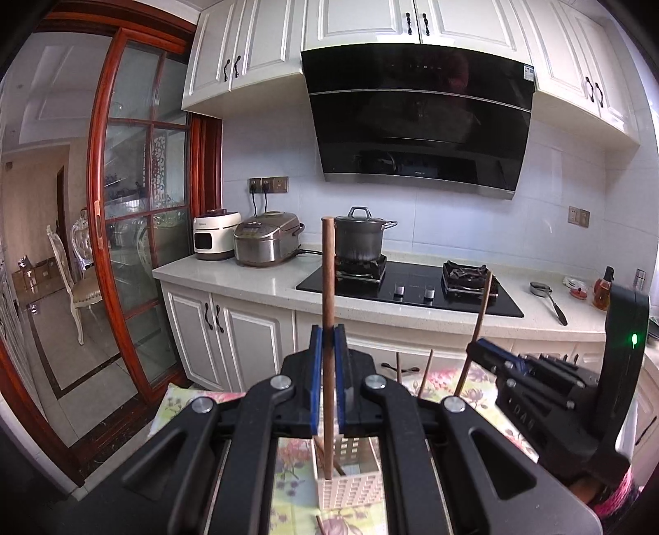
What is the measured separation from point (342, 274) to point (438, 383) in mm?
542

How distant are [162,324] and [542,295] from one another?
1.993 metres

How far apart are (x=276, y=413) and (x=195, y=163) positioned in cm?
164.5

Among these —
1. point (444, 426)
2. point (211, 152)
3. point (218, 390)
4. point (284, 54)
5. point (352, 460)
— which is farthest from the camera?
point (211, 152)

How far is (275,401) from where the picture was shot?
0.069 meters

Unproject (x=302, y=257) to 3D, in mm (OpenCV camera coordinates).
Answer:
(-127, -65, 1231)

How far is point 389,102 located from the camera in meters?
0.796

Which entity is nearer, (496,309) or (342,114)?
(496,309)

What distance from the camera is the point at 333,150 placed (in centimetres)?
103.0

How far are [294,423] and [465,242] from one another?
4.184 ft

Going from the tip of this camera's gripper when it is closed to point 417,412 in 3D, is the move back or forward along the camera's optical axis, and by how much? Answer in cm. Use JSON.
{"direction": "back", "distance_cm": 6.9}

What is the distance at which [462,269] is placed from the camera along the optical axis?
0.925 m

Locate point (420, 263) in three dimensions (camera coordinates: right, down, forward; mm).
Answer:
(446, -37, 1173)

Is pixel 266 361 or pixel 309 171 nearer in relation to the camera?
pixel 266 361

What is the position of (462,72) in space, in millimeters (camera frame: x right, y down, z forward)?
(482, -715, 605)

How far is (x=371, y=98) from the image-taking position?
2.649 feet

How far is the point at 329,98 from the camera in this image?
2.779 feet

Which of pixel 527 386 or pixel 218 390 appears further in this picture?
pixel 218 390

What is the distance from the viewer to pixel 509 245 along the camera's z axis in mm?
1046

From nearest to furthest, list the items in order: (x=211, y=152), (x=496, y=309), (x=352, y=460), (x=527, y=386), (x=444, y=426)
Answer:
(x=444, y=426)
(x=527, y=386)
(x=352, y=460)
(x=496, y=309)
(x=211, y=152)

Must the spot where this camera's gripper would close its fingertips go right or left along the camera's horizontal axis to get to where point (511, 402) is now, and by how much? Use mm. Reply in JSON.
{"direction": "right", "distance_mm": 109}

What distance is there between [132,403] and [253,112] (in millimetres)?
1938

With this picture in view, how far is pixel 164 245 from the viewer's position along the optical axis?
1277 millimetres

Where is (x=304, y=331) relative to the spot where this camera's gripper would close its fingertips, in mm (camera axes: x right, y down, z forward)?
(-83, 175, 725)

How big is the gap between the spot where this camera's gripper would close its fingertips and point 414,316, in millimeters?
619

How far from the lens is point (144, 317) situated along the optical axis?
1.156m

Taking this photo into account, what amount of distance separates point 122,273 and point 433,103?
5.280ft
